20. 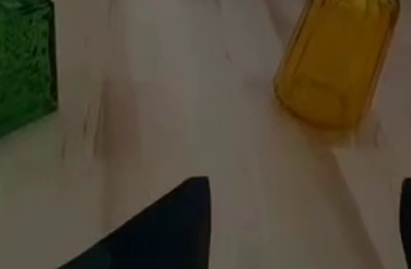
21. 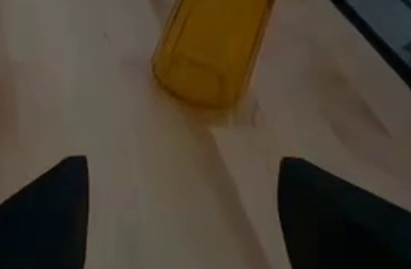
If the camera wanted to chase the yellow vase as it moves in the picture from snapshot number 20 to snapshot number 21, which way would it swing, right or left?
left
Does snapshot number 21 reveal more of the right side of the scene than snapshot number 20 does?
yes
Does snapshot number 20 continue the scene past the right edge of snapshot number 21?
no
